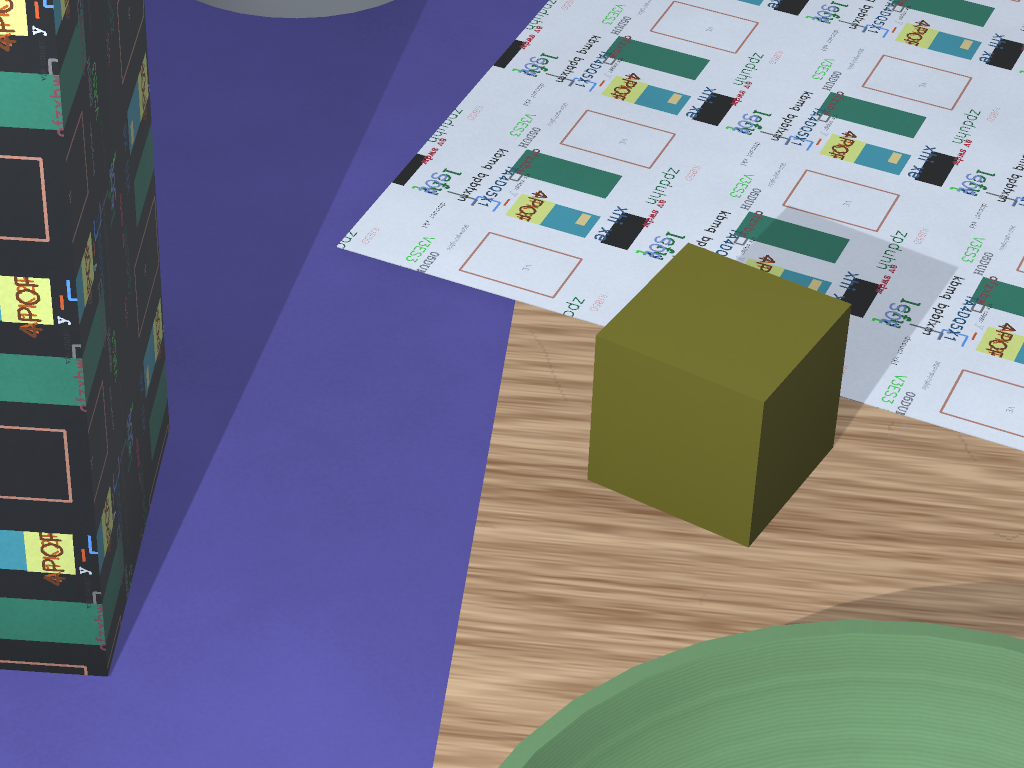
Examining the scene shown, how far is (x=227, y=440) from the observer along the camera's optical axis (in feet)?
1.803

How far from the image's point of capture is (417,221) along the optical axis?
604 millimetres

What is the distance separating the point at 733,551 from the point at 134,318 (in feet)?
0.380

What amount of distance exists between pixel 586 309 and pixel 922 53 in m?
0.126

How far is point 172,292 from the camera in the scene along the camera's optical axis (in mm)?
585

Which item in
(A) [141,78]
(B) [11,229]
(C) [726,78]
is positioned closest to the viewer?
(B) [11,229]

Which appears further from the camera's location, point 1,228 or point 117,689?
point 117,689

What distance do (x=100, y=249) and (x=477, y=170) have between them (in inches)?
6.53

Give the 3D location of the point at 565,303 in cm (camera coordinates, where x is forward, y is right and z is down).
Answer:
(58.3, 1.1, -1.6)

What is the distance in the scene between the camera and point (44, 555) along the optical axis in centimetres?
48.2

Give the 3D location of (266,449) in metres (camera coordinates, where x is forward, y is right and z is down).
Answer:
(0.548, -0.046, 0.012)

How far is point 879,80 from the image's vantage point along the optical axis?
651 mm

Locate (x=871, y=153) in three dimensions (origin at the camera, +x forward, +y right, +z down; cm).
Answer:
(62.8, 7.7, -5.0)

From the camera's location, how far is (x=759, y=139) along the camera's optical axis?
0.631m

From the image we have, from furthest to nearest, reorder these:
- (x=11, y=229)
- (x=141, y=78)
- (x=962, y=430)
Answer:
1. (x=962, y=430)
2. (x=141, y=78)
3. (x=11, y=229)

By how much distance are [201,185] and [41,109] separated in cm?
18.8

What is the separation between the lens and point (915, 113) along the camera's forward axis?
641mm

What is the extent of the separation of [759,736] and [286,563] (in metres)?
0.106

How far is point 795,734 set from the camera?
45.7 cm

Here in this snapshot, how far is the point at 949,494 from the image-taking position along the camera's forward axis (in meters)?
0.541

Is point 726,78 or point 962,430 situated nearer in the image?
point 962,430

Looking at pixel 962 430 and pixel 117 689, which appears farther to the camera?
pixel 962 430

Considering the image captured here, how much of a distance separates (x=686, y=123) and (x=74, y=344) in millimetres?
216
